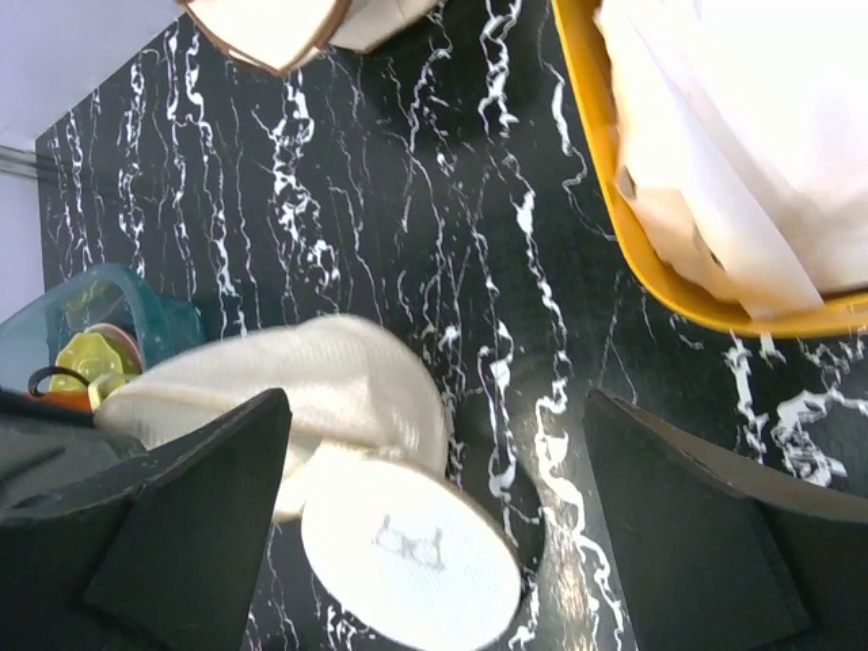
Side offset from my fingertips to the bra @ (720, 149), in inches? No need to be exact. Something like 5 in right.
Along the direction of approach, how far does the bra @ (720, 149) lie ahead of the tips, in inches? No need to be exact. 4 in ahead.
